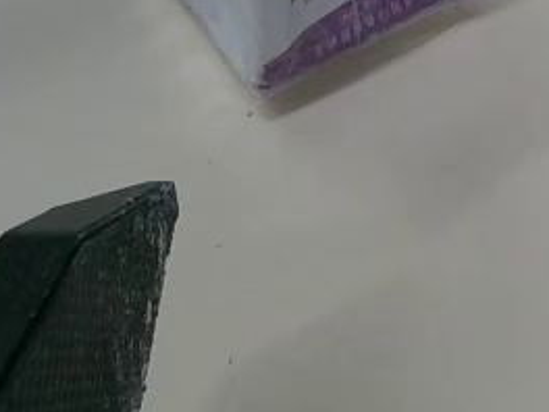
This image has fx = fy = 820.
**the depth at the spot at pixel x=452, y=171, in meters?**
0.163 meters

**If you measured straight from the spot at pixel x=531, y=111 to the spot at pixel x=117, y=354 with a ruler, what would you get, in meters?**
0.116 meters

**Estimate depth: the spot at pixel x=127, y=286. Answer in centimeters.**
9.0 centimeters

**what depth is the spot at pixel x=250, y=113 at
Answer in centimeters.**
17.2 centimeters

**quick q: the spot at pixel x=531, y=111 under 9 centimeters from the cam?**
No

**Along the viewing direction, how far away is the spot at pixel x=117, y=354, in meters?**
0.086 meters

